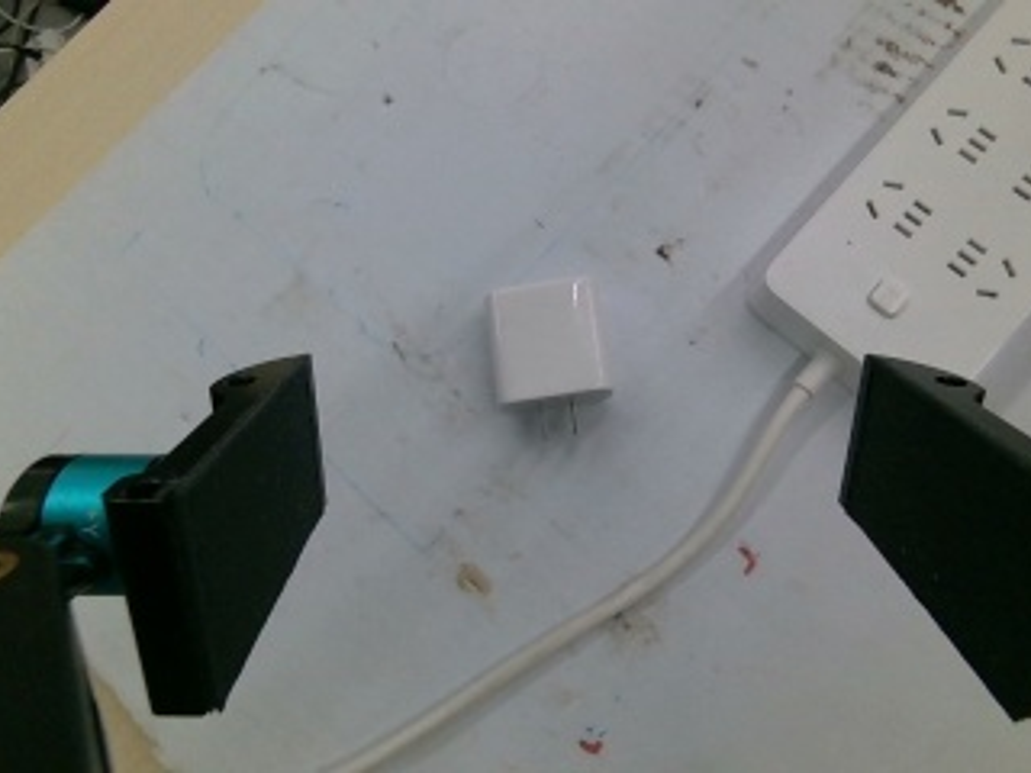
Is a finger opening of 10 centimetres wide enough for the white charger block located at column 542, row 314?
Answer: yes
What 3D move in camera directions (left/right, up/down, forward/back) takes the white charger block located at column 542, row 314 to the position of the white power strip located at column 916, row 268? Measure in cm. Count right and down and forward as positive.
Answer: 14.6, -1.6, -1.6
